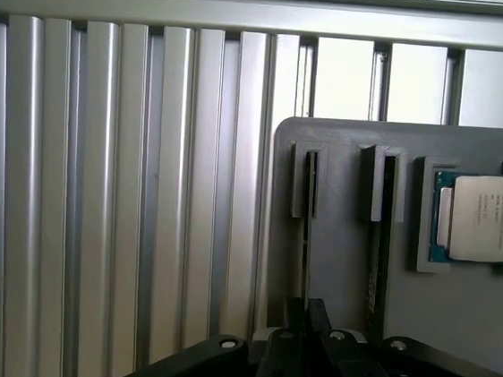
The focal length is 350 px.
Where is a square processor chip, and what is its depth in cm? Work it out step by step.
Position in the image: (483, 213)
Edges: (483, 262), (487, 175)
Apparent span = √((487 - 483)² + (262 - 175)²) = 87 px
Actual span ≈ 4.2 cm
Distance from the camera = focal length × actual span / apparent span = 350 × 4.2 / 87 = 16.9 cm
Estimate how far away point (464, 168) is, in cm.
18.1
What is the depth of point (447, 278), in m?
0.185
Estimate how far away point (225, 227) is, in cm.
19.2
